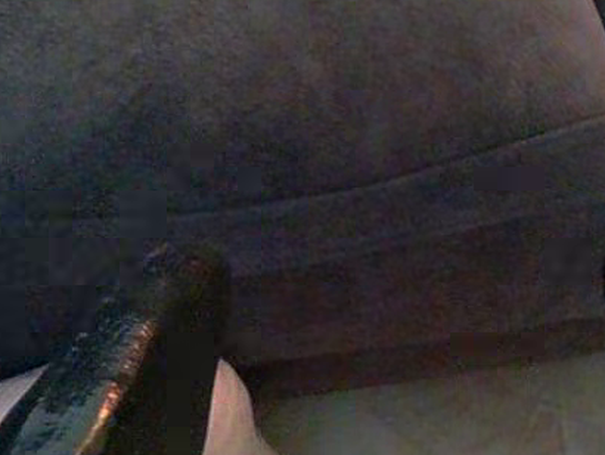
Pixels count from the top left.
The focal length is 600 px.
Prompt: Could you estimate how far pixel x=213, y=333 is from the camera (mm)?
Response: 90 mm

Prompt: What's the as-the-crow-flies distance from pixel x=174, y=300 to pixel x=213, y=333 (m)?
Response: 0.015 m

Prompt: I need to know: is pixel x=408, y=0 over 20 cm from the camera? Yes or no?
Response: yes

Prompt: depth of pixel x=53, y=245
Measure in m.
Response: 0.252 m

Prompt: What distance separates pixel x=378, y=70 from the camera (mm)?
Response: 266 mm

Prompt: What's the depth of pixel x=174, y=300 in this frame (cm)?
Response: 7.7 cm

